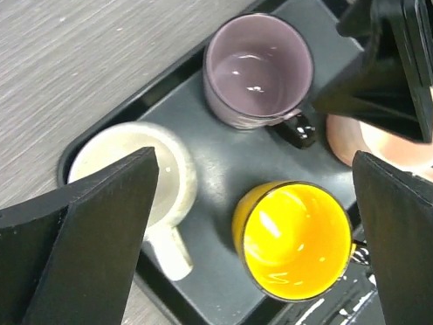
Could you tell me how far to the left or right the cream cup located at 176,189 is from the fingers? left 58 mm
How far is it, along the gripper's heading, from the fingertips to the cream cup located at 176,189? 33 mm
